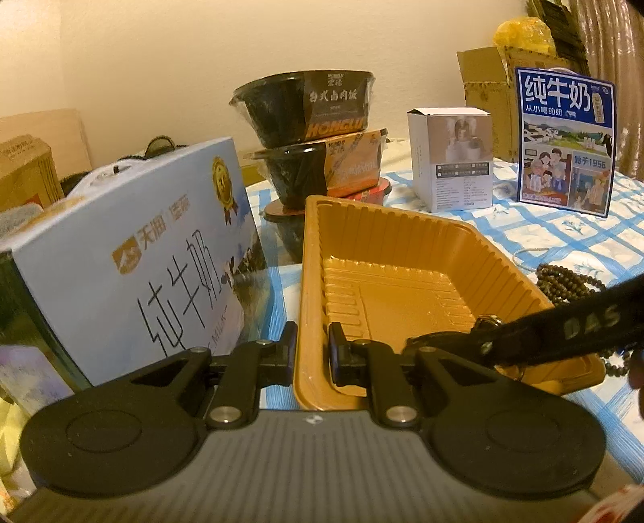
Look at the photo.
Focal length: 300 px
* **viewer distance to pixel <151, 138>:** 42.9 inches
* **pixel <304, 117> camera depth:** 13.5 inches
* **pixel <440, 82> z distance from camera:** 45.7 inches
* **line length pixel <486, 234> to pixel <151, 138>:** 50.0 inches
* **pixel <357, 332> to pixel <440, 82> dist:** 55.1 inches
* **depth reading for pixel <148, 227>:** 5.2 inches
